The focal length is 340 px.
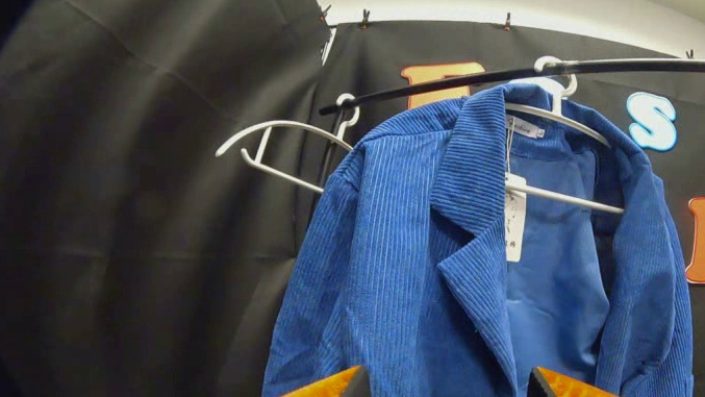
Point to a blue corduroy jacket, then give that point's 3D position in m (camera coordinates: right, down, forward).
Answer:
[456, 291], at (0.073, 0.077, 0.224)

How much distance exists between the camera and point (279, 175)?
0.457 m

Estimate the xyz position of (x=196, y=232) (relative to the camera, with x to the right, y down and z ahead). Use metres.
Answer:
(-0.377, 0.083, 0.729)

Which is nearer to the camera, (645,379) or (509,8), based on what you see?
(645,379)

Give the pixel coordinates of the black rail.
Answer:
[675, 67]

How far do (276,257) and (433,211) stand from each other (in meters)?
0.831

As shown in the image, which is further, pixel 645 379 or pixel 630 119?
pixel 630 119

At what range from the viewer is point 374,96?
517 millimetres

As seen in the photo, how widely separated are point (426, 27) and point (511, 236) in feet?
3.924

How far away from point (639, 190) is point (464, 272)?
229 mm

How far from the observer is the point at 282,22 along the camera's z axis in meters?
0.909

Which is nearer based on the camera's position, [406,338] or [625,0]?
[406,338]

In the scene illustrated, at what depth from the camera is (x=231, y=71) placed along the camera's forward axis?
2.497ft

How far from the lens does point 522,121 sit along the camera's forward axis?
1.020ft

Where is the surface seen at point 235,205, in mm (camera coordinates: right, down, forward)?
(-321, 19, 874)

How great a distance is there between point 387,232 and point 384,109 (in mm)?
921

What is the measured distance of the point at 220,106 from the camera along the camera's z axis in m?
0.758

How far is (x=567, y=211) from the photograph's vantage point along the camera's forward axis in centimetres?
30.7

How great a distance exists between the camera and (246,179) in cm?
91.2

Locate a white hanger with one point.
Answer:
(556, 107)
